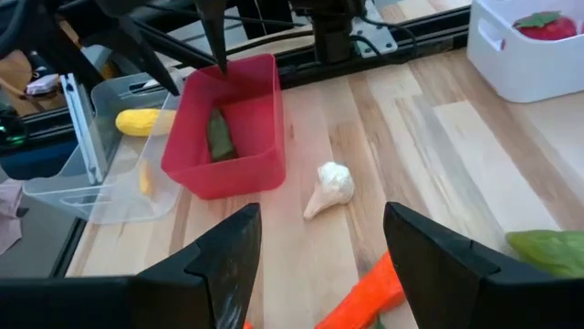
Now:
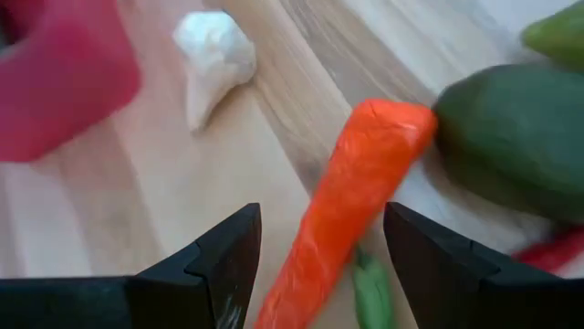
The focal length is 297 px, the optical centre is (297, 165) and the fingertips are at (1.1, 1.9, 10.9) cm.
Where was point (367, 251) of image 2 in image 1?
[384, 322]
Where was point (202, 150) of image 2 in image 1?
[306, 230]
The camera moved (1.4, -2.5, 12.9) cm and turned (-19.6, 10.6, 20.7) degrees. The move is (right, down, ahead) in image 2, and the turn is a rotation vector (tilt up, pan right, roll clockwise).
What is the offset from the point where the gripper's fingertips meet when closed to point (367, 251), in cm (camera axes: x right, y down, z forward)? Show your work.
In image 1: (384, 322)
Lens distortion: small
Without the rotation = (384, 322) rotated by (19.6, -10.6, -20.7) degrees = (348, 181)
Shift in y = 181 - 251 = -70 px
Pixels from centre = 181 - 165 = 16 px
Depth = (focal length * move down - pixels from centre * move ahead) / shift = (297 * (-2.5) - 16 * 12.9) / (-70) = (-742.5 - 206.4) / (-70) = -948.9 / (-70) = 13.6 cm
Right of the camera = (x - centre x) * depth / focal length = (367 - 297) * 13.6 / 297 = 3.2 cm
Down from the camera = (y - centre y) * depth / focal length = (251 - 165) * 13.6 / 297 = 3.9 cm
Offset = (right, down, depth) - fingertips = (3.2, 3.9, 13.6) - (1.1, 1.9, 10.9) = (2.1, 2.0, 2.7) cm
Between the fingers? no
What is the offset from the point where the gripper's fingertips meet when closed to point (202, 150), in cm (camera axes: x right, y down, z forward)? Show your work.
In image 1: (306, 230)
Lens distortion: small
Without the rotation = (306, 230) rotated by (19.6, -10.6, -20.7) degrees = (256, 132)
Shift in x = 256 - 202 = 54 px
Pixels from centre = 256 - 297 = -41 px
Depth = (focal length * move right - pixels from centre * move ahead) / shift = (297 * 1.4 - (-41) * 12.9) / 54 = (415.8 - (-528.9)) / 54 = 944.7 / 54 = 17.5 cm
Right of the camera = (x - centre x) * depth / focal length = (202 - 297) * 17.5 / 297 = -5.6 cm
Down from the camera = (y - centre y) * depth / focal length = (150 - 165) * 17.5 / 297 = -0.9 cm
Offset = (right, down, depth) - fingertips = (-5.6, -0.9, 17.5) - (1.1, 1.9, 10.9) = (-6.7, -2.8, 6.6) cm
Between the fingers? no
